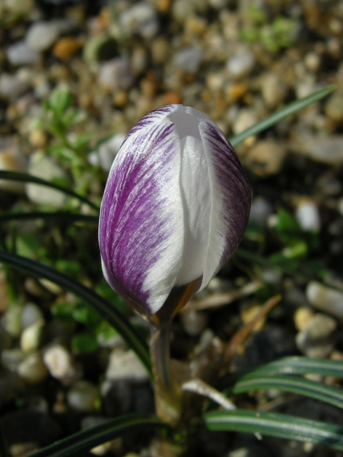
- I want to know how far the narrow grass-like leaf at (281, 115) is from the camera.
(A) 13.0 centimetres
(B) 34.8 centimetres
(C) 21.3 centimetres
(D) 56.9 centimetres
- A
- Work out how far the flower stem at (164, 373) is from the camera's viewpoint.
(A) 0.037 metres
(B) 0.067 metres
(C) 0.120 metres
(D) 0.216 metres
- C
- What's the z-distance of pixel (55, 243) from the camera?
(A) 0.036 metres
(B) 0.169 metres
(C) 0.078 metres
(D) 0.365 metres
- B
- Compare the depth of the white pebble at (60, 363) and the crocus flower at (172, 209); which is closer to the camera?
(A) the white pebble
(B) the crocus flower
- B
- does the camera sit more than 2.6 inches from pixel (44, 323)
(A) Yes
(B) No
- A
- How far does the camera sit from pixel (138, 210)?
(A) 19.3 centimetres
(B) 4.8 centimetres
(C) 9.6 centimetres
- C
